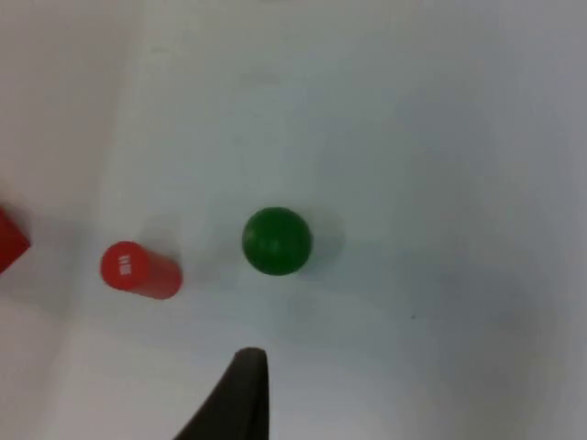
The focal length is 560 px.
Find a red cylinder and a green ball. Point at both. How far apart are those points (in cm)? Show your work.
Red cylinder: pixel (139, 270), depth ≈ 32.0 cm
Green ball: pixel (276, 241), depth ≈ 33.5 cm
Difference across the image ≈ 7.9 cm
Depth difference = 33.5 - 32.0 = 1.5 cm
Distance = sqrt(difference across the image^2 + depth difference^2) = sqrt(7.9^2 + 1.5^2) = 8.0 cm
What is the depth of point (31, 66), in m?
0.433
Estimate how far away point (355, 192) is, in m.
0.375
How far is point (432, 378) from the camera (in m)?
0.341
